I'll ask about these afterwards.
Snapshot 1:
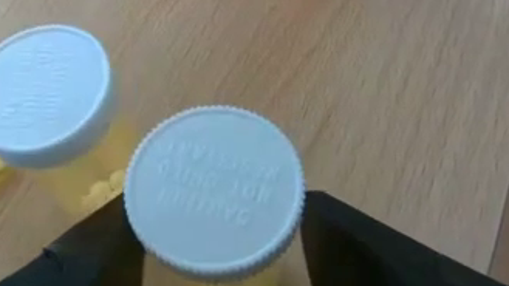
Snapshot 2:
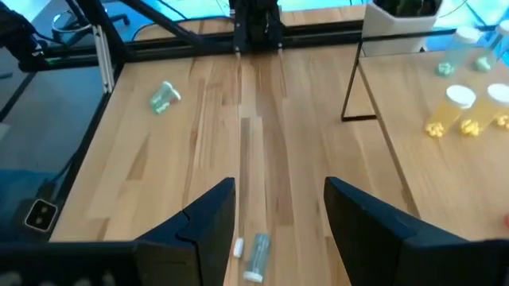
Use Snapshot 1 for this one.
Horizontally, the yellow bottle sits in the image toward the left.
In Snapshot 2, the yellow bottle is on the right.
